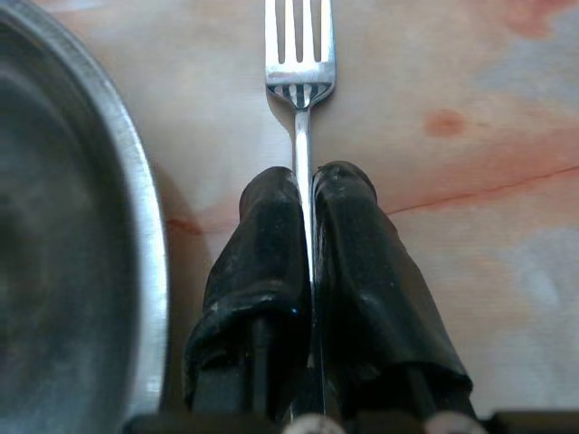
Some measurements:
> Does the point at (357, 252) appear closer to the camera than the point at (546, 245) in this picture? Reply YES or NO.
YES
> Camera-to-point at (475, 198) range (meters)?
0.103
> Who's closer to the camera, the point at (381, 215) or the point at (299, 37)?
point at (381, 215)
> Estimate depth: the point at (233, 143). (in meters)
0.110
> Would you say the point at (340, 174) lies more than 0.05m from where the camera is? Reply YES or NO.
YES
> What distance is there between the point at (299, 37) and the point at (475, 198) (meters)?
0.074
